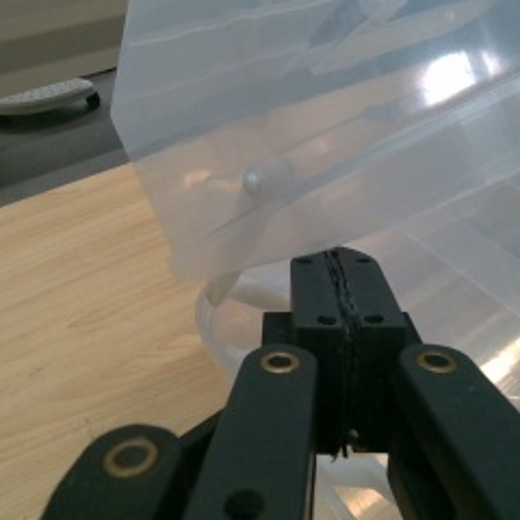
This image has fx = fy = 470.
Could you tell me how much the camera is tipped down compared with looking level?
45°.
